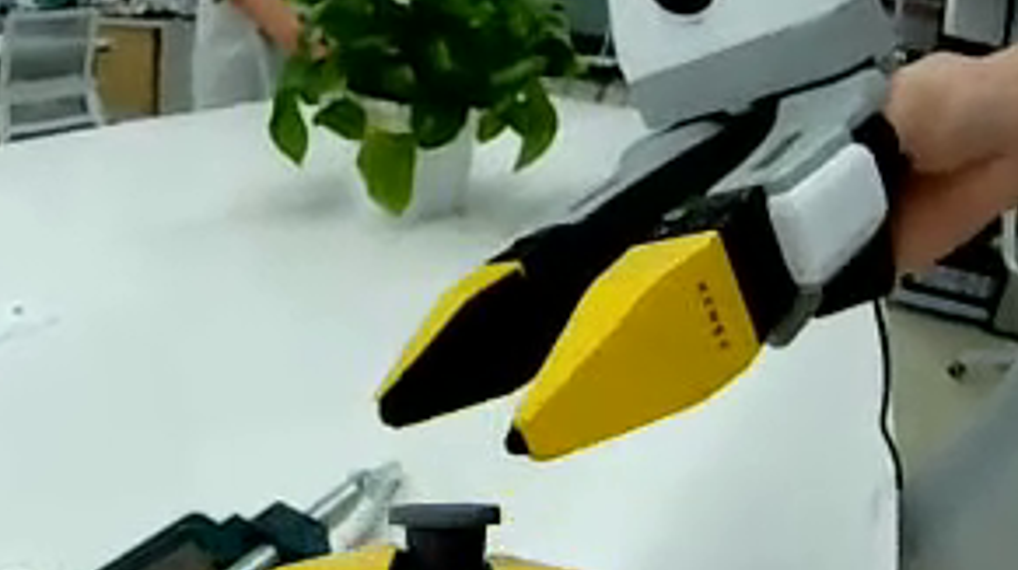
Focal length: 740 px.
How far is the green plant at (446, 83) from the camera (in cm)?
76.8
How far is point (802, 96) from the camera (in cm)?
17.6
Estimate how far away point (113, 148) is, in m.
1.044
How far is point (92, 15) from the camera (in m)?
3.007
